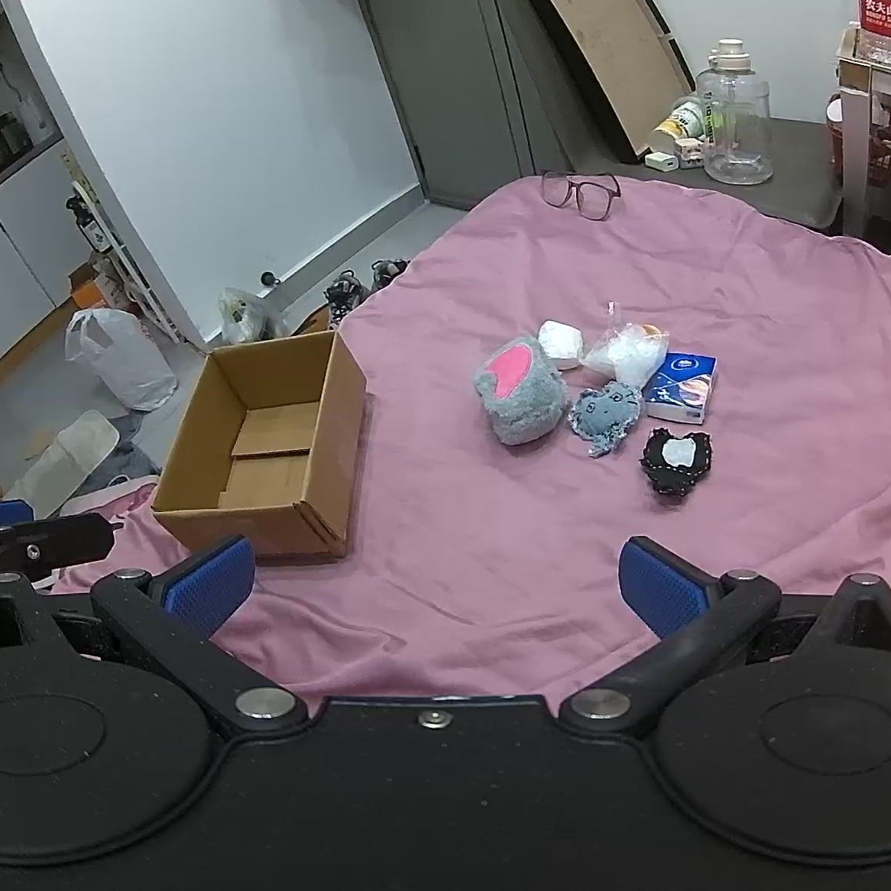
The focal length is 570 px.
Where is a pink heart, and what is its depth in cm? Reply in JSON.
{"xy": [519, 391], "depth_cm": 47.2}
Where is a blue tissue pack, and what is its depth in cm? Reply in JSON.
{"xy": [681, 387], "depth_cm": 46.7}
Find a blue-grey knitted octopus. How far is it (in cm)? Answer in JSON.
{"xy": [604, 418], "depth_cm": 47.8}
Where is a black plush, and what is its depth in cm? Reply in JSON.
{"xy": [676, 461], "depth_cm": 41.6}
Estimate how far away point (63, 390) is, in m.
1.817
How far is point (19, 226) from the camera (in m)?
1.926
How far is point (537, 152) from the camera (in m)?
1.481
